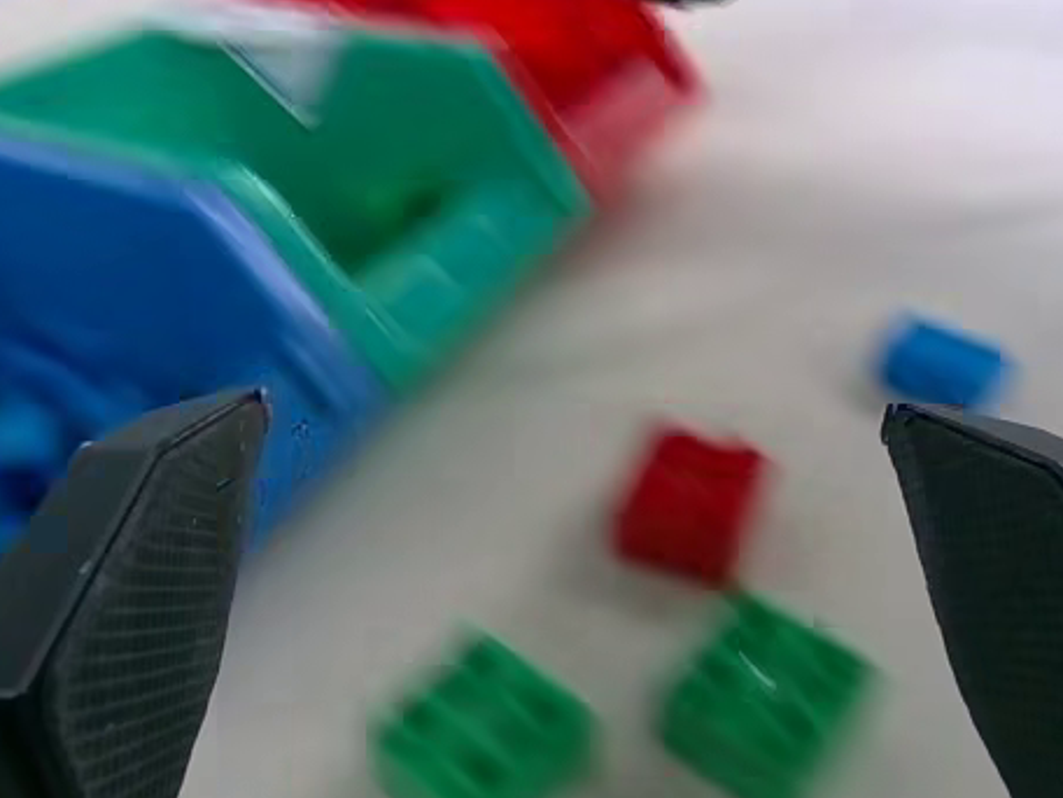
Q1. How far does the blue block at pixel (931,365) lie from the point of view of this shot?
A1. It's roughly 271mm from the lens.

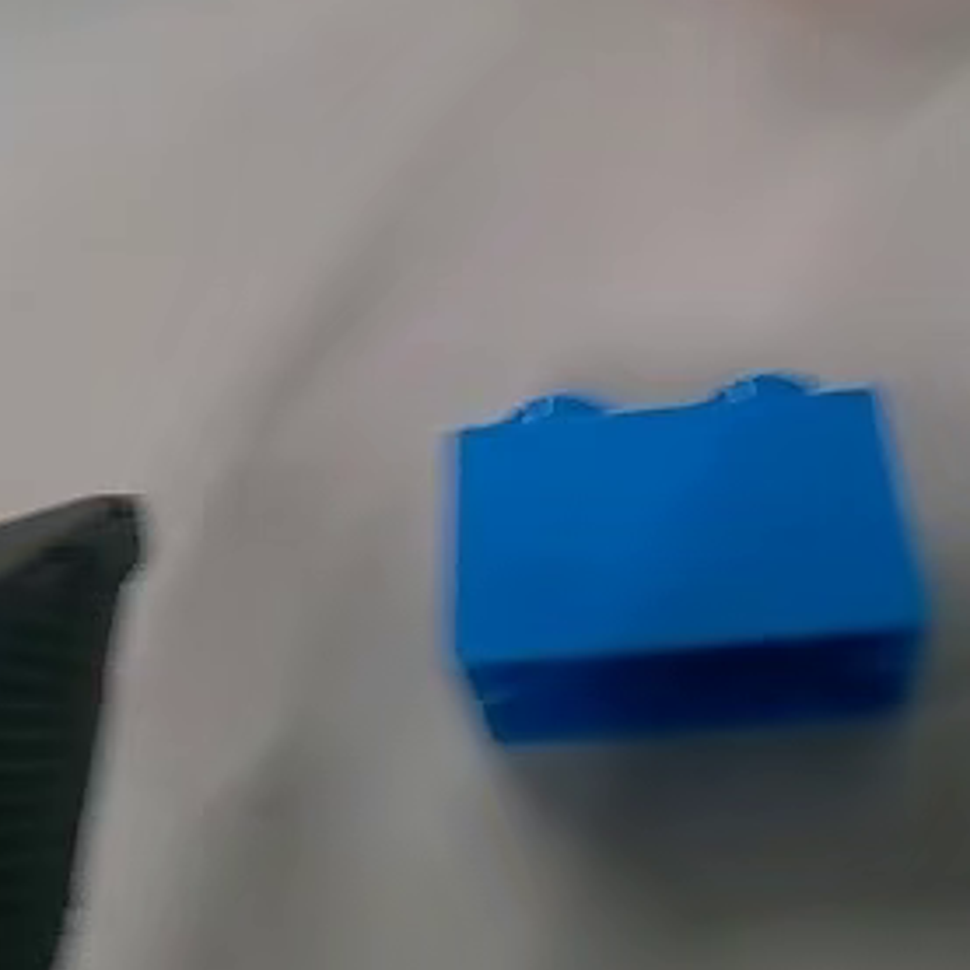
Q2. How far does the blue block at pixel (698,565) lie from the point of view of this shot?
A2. It's roughly 95mm from the lens.

